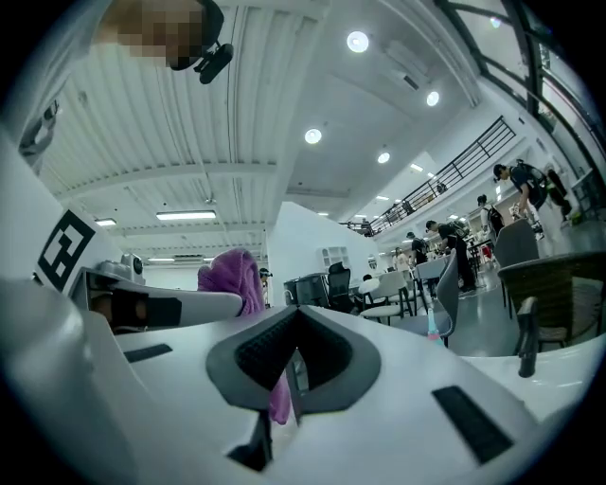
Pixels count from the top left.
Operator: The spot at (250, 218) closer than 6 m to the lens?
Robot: yes
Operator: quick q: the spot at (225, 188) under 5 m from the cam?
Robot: yes
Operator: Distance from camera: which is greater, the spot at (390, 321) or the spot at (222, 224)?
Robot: the spot at (222, 224)
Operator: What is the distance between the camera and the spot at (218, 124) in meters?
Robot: 1.20 m
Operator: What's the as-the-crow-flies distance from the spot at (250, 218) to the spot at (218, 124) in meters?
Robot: 2.16 m
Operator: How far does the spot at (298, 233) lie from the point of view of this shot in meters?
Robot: 3.63 m
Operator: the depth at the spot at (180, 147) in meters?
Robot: 1.28 m
